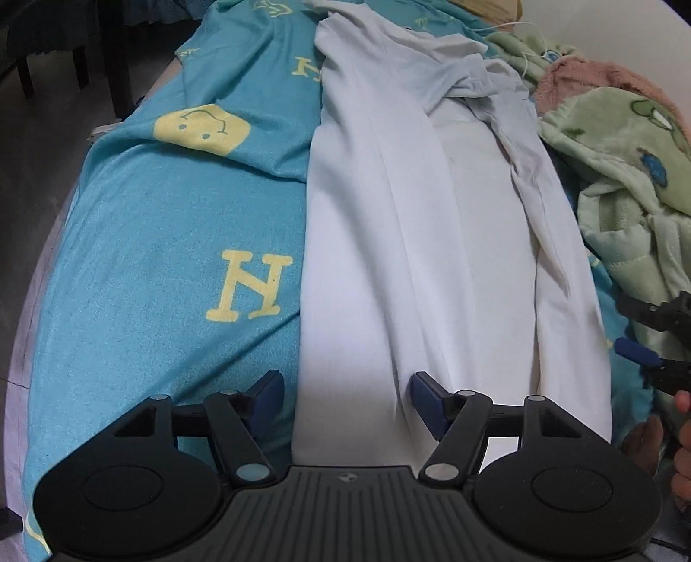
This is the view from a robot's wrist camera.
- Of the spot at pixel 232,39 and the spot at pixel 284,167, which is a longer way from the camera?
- the spot at pixel 232,39
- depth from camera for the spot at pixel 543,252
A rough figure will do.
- 25 cm
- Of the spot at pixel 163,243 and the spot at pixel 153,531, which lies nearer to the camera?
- the spot at pixel 153,531
